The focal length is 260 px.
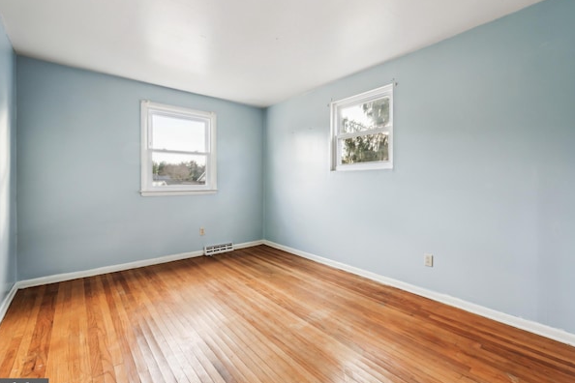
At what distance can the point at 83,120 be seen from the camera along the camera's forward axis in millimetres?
3284

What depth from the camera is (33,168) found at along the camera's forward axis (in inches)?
118

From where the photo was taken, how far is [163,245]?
3.90 meters

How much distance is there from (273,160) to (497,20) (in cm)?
338

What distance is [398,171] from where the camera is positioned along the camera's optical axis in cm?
293

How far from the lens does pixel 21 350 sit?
1.83m

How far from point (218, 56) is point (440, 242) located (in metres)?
3.06

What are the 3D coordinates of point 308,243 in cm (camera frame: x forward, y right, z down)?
(410, 33, 82)

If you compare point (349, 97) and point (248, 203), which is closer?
point (349, 97)

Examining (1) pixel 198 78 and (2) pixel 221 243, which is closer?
(1) pixel 198 78

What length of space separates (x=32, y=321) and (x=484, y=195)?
403 centimetres

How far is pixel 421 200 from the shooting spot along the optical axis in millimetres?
2724

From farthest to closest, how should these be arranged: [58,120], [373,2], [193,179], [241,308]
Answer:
[193,179] > [58,120] > [241,308] > [373,2]

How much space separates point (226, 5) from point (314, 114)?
210cm

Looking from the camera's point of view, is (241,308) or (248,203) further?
(248,203)

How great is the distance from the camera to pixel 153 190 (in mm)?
3778

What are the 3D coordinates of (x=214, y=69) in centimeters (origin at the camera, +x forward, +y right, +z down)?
(326, -90, -151)

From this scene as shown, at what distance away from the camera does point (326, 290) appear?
2852 millimetres

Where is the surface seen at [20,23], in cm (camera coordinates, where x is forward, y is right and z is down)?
(238, -236, -149)

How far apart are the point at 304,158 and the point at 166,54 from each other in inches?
88.5

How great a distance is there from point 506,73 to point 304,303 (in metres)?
2.70

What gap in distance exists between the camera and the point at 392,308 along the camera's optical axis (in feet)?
7.99

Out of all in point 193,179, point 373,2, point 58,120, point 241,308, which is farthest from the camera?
point 193,179
